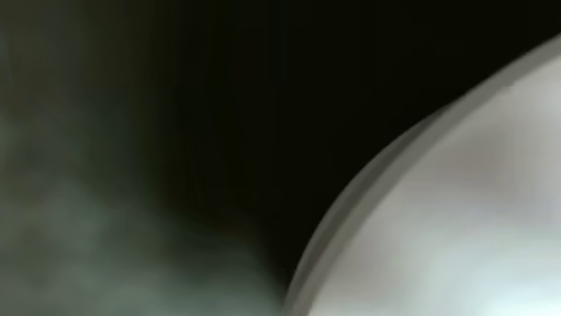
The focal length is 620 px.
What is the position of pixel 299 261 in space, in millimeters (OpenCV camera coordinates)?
(4, 21, 124)

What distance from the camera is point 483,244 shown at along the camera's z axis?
0.115 meters

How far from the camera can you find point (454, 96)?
119 mm

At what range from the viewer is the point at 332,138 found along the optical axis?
0.121 m

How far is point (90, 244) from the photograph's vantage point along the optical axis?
0.126 meters

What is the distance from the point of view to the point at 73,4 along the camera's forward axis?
0.390ft

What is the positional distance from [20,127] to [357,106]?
0.220 feet

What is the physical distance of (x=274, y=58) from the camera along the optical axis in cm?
11.9

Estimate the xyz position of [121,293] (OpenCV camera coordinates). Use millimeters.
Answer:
(-33, 28, 127)

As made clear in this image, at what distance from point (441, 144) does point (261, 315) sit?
1.96 inches

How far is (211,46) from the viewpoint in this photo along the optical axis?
0.119 m

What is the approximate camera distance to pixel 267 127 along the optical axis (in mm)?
121

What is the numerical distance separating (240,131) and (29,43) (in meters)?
0.045

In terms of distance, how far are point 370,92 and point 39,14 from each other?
66 mm

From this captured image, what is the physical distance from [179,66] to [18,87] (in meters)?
0.033

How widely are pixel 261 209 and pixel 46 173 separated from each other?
0.145 feet

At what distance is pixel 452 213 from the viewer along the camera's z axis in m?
0.114

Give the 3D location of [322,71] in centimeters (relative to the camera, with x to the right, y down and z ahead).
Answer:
(0.8, -1.6, 11.9)
